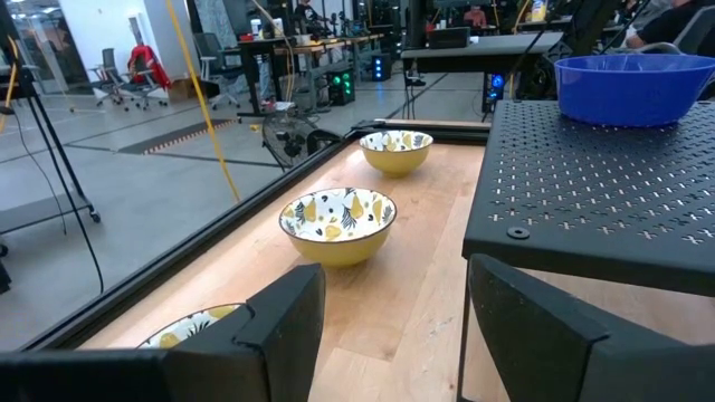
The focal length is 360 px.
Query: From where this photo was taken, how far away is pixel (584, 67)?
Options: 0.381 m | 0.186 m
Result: 0.381 m
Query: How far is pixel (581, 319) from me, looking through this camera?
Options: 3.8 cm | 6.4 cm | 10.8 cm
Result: 6.4 cm
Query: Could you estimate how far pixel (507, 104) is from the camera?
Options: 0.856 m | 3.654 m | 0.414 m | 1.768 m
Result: 0.414 m
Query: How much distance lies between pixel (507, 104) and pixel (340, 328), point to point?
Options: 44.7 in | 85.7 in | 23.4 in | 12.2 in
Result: 12.2 in
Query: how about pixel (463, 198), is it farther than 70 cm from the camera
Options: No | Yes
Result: No
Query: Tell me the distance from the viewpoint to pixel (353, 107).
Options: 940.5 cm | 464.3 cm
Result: 464.3 cm
